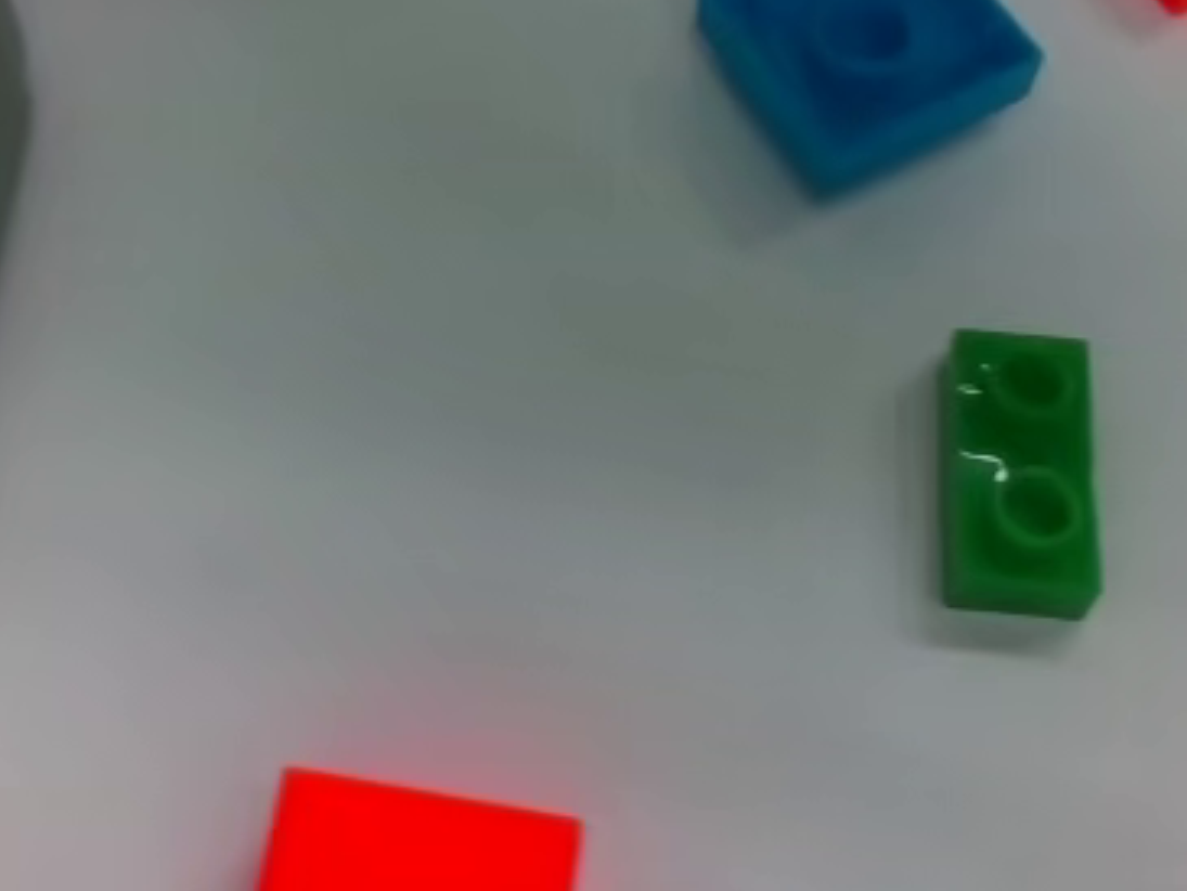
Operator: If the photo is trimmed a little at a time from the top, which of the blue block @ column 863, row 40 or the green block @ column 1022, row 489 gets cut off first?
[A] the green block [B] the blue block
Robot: B
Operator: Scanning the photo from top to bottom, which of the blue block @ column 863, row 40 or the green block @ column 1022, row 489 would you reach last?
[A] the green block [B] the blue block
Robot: A
